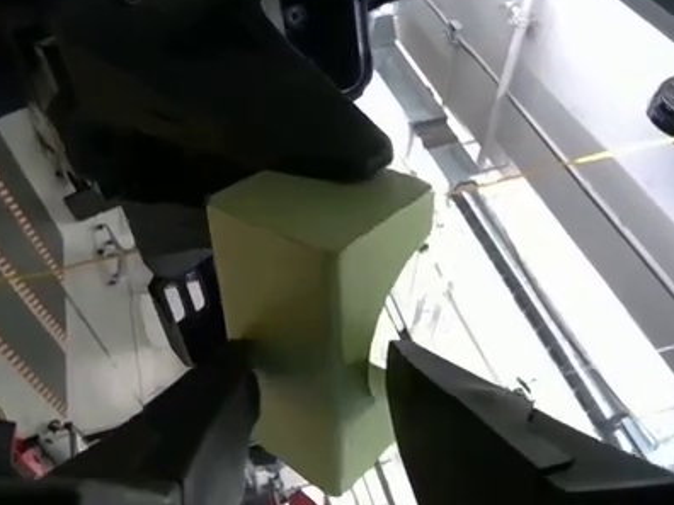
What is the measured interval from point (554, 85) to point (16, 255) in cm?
331.5

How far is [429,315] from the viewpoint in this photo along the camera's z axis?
4.36 m

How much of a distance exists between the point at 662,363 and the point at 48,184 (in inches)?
165.99

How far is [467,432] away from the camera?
0.247ft

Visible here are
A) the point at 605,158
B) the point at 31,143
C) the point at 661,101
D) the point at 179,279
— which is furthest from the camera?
the point at 31,143

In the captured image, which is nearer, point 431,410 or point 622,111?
point 431,410

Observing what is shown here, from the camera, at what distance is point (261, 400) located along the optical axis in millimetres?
110

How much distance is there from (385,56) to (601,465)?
16.179 feet

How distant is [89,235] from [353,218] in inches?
200.66

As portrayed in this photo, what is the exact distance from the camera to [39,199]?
147.37 inches

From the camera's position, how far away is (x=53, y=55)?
0.461 feet

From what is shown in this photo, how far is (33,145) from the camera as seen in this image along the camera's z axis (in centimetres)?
390.1

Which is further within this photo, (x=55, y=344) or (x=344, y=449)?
(x=55, y=344)

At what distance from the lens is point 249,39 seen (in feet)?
0.42

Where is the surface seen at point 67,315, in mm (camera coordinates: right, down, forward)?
(-1926, 450, 3704)

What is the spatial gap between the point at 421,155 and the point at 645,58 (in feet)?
5.93

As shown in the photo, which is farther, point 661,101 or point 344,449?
point 661,101

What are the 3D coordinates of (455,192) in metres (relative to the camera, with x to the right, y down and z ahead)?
(0.809, -0.411, 3.970)

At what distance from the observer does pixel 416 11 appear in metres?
4.42

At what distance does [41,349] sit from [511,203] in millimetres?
3185

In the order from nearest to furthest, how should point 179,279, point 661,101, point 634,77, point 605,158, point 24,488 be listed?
point 24,488
point 179,279
point 661,101
point 634,77
point 605,158

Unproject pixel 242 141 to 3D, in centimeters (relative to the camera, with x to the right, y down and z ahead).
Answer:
(-1.9, -2.2, 10.9)

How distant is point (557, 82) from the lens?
3215 millimetres
